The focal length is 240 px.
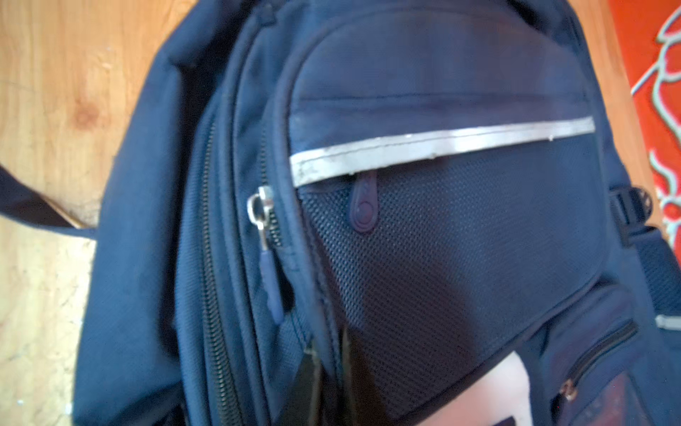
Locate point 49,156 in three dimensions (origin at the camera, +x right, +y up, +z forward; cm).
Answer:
(-14.9, 2.4, 12.5)

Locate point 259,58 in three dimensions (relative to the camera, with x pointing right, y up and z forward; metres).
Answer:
(-0.027, 0.050, 0.087)

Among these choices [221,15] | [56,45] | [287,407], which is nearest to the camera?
[287,407]

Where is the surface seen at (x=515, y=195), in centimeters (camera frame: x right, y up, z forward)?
(10.4, 0.5, 13.7)

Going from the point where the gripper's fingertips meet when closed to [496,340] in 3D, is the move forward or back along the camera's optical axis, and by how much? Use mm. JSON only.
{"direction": "forward", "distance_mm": 31}

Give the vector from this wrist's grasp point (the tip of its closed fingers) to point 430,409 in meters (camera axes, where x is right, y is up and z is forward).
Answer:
(0.043, -0.031, 0.007)

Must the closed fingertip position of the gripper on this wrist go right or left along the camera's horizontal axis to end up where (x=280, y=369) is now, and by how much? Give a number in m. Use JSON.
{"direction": "left", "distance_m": 0.019}

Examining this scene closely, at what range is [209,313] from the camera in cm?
8.7

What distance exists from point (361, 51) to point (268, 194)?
0.06 m

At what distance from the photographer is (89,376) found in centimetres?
8.5

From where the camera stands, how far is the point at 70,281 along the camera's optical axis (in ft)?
0.40

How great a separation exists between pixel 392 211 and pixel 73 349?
16.8cm

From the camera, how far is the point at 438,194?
0.358 ft

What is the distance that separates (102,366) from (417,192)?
133mm

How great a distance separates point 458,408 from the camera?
0.12 m

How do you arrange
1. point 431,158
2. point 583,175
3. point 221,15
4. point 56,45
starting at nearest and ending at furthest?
point 221,15 → point 431,158 → point 56,45 → point 583,175

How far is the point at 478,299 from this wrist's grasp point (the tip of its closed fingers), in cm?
7.9

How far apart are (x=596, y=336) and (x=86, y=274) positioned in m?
0.32

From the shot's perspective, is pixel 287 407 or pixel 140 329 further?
pixel 140 329

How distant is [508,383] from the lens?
0.13m

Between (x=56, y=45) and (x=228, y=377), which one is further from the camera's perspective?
(x=56, y=45)

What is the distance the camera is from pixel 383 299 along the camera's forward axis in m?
0.09

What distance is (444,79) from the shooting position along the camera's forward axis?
0.367ft

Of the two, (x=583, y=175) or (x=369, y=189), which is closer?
(x=369, y=189)

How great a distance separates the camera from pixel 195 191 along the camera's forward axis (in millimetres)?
91

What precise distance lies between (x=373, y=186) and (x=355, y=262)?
0.03 m
